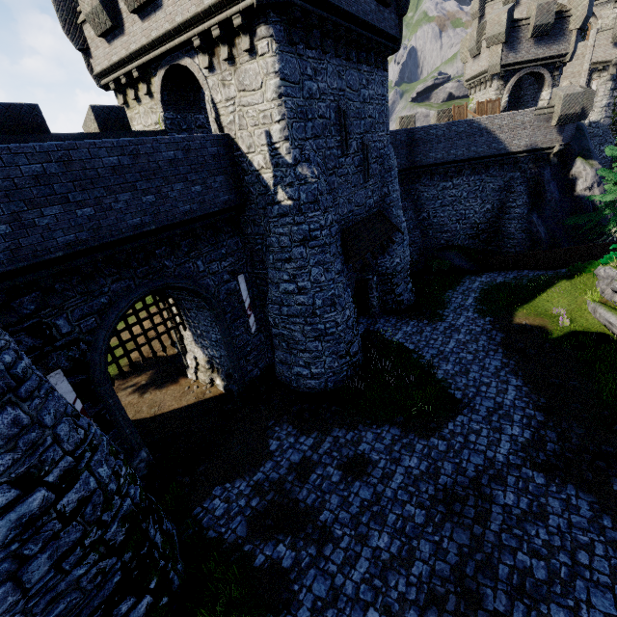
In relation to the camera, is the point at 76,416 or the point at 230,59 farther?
the point at 230,59

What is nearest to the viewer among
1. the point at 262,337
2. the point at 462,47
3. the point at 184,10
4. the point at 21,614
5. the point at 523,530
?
the point at 21,614

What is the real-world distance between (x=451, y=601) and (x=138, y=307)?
30.1 meters

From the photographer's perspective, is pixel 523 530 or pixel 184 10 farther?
pixel 184 10

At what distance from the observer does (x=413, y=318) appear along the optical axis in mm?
18812

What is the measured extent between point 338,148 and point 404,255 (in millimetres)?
8749

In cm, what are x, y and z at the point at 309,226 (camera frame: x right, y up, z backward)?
(6, 318, -1190)

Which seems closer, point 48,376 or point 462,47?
point 48,376

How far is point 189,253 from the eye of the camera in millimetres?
11750

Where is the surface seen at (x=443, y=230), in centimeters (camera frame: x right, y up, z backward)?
(1127, 646, -2567)

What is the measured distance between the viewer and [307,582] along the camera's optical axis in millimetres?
8008

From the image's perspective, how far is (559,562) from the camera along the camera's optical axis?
7395mm

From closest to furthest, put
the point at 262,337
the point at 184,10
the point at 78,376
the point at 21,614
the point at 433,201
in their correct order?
the point at 21,614
the point at 78,376
the point at 184,10
the point at 262,337
the point at 433,201

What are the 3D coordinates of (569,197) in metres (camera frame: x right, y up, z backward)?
(19.81, 8.46, -23.44)

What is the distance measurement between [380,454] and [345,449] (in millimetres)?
1250

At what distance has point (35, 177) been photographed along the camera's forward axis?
7.45m

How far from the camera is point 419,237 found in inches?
987

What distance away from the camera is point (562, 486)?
908 centimetres

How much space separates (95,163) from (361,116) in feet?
37.7

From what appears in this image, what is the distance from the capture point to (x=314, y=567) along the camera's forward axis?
828cm

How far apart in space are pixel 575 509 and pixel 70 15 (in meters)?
25.0

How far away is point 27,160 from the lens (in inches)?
287

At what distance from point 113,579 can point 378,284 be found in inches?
653
